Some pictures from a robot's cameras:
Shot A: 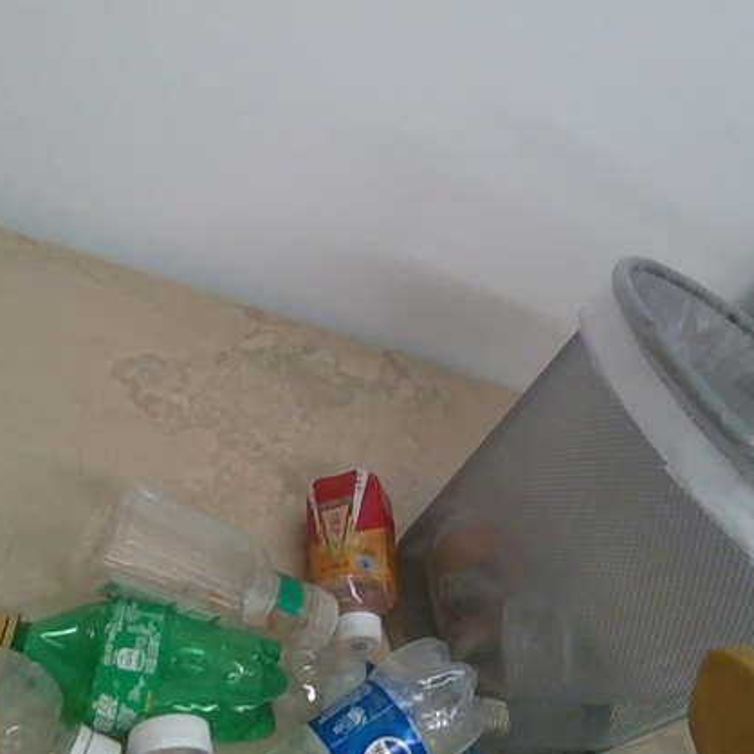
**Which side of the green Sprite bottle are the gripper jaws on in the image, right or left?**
right

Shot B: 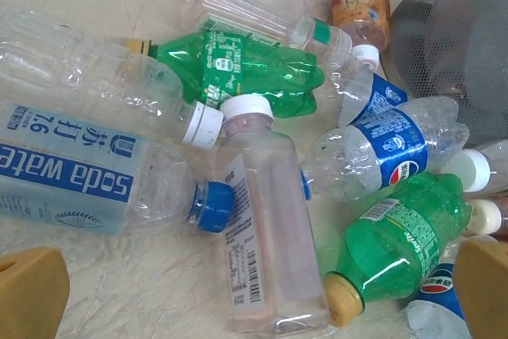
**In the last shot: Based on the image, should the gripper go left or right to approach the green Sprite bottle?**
right

